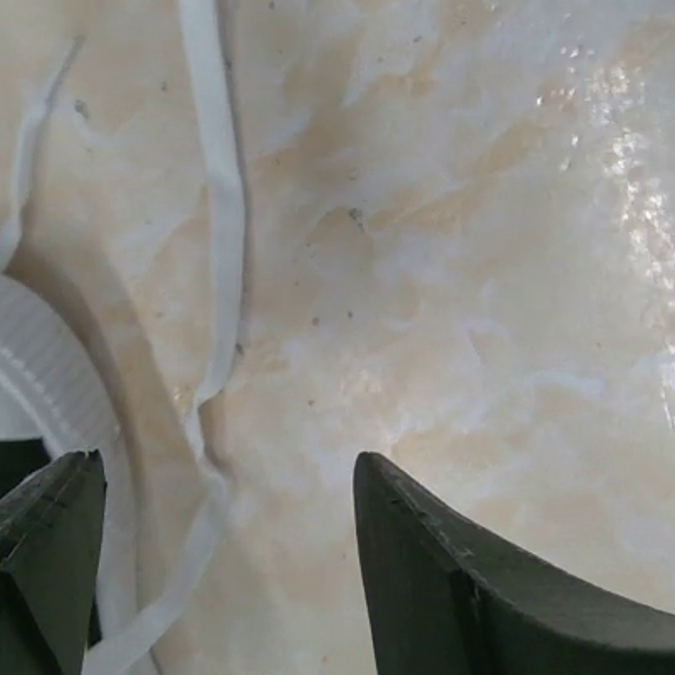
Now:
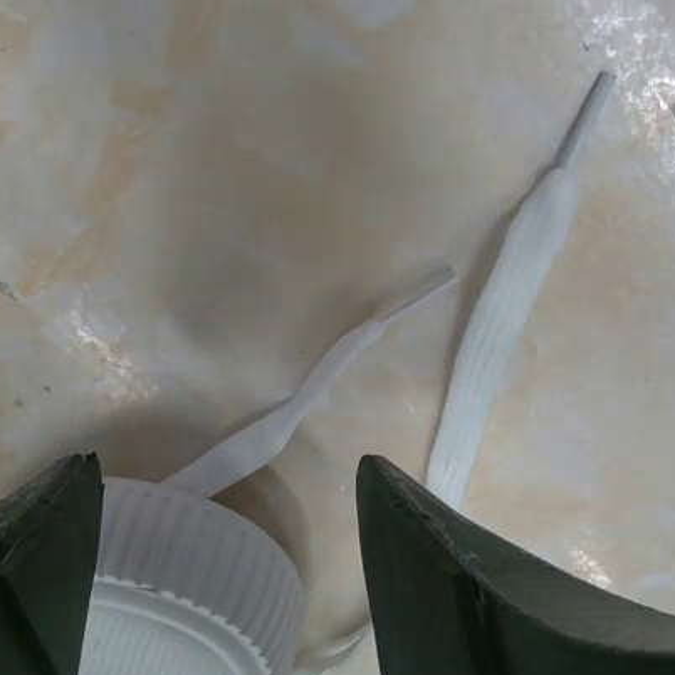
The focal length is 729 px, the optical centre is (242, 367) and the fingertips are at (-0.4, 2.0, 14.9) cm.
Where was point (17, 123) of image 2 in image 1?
[443, 84]
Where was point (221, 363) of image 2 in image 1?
[521, 332]
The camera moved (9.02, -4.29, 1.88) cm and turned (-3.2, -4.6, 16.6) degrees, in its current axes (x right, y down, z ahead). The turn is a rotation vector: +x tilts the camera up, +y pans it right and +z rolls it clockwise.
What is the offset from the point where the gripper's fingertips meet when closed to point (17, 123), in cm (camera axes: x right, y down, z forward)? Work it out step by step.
Match in image 1: (443, 84)
Lens distortion: small
Corrected for the turn = (443, 84) rotated by (3.2, 4.6, -16.6) degrees = (412, -27)
Parallax in x = 412 - 17 = 395 px
Pixels from centre = 412 - 242 = 170 px
Depth = (focal length * move right - pixels from centre * move ahead) / parallax = (729 * 9.02 - 170 * 1.88) / 395 = (6575.58 - 319.6) / 395 = 6255.98 / 395 = 15.8 cm
Right of the camera = (x - centre x) * depth / focal length = (17 - 242) * 15.8 / 729 = -4.9 cm
Down from the camera = (y - centre y) * depth / focal length = (123 - 367) * 15.8 / 729 = -5.3 cm
From the fingertips = (right, down, depth) - fingertips = (-4.9, -5.3, 15.8) - (-0.4, 2.0, 14.9) = (-4.5, -7.3, 0.9) cm
Between the fingers? no
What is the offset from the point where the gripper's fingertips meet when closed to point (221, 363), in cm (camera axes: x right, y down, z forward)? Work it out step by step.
Match in image 1: (521, 332)
Lens distortion: small
Corrected for the turn = (521, 332) rotated by (3.2, 4.6, -16.6) degrees = (563, 199)
Parallax in x = 563 - 221 = 342 px
Pixels from centre = 563 - 242 = 321 px
Depth = (focal length * move right - pixels from centre * move ahead) / parallax = (729 * 9.02 - 321 * 1.88) / 342 = (6575.58 - 603.48) / 342 = 5972.1 / 342 = 17.5 cm
Right of the camera = (x - centre x) * depth / focal length = (221 - 242) * 17.5 / 729 = -0.5 cm
Down from the camera = (y - centre y) * depth / focal length = (363 - 367) * 17.5 / 729 = -0.1 cm
From the fingertips = (right, down, depth) - fingertips = (-0.5, -0.1, 17.5) - (-0.4, 2.0, 14.9) = (-0.1, -2.1, 2.6) cm
Between the fingers? no
